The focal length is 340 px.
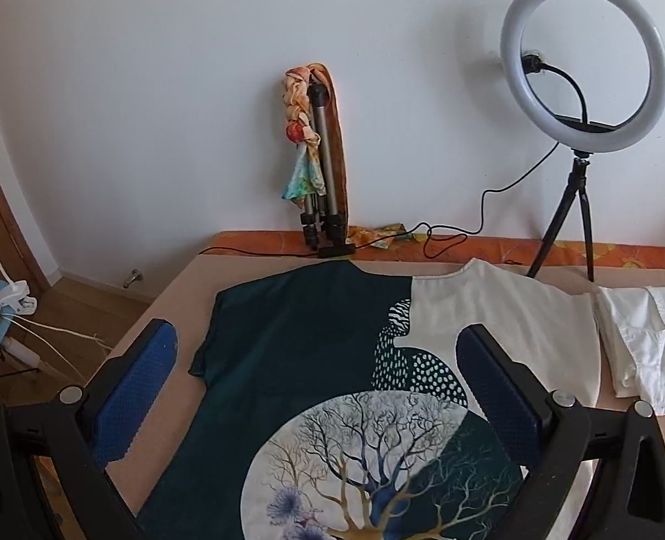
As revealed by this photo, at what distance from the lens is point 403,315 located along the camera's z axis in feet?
1.546

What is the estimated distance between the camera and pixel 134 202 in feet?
2.660

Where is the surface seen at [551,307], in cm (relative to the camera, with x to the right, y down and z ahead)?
(32.2, 6.5, 42.2)

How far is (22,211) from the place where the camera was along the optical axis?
104.9 cm

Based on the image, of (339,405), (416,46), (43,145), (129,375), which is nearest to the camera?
(129,375)

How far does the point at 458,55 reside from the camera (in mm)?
411

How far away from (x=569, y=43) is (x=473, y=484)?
59.6cm

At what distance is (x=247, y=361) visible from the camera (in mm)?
439

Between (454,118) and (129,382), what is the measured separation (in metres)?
0.547

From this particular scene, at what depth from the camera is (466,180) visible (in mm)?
542

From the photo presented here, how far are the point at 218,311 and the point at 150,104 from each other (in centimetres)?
48.2

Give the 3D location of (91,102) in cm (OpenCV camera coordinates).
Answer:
(-62.4, -41.6, 63.1)

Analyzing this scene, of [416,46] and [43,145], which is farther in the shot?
[43,145]

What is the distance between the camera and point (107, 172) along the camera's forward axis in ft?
2.523

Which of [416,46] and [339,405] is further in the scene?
[416,46]

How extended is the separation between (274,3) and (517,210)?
0.559 m

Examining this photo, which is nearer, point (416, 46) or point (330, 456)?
point (330, 456)

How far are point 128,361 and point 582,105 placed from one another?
1.740 ft

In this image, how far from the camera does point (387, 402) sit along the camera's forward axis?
1.206 ft

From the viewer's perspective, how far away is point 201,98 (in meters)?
0.568

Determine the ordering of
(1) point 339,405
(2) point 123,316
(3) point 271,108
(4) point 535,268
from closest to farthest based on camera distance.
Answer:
(1) point 339,405 < (4) point 535,268 < (3) point 271,108 < (2) point 123,316

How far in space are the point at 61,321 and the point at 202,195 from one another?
0.990 metres

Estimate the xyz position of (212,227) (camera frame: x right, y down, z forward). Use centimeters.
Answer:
(-29.1, -9.9, 78.2)
